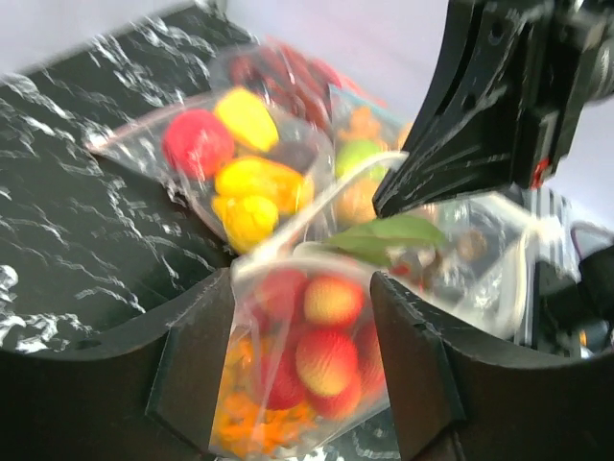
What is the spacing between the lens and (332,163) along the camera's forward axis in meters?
0.438

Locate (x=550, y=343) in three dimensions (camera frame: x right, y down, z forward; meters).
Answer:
(0.327, 0.148, 0.501)

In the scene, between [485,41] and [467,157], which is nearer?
[485,41]

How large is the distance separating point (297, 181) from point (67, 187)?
25.5cm

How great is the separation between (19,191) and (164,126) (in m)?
0.181

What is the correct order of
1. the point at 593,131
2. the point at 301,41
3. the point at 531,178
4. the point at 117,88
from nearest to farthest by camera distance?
the point at 531,178, the point at 117,88, the point at 593,131, the point at 301,41

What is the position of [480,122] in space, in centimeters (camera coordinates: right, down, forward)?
(9.1, -5.9, 19.8)

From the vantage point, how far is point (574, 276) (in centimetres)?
60.8

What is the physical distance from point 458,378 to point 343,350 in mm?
165

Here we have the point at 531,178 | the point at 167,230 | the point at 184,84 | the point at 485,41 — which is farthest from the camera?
the point at 184,84

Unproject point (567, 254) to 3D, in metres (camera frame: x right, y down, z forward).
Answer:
(0.448, 0.036, 0.640)

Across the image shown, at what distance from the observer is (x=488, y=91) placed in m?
0.177

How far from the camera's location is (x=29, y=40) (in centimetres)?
46.1

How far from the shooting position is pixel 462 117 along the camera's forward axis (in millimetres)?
189

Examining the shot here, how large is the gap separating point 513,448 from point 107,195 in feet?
1.475

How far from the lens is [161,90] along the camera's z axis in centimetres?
53.8

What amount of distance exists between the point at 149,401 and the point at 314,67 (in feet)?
2.125

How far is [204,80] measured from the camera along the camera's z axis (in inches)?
22.91

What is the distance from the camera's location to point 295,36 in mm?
739

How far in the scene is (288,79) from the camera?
1.769 feet

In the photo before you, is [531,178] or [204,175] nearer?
[531,178]

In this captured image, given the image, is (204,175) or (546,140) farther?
(204,175)

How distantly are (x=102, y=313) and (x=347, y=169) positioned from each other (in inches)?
12.47
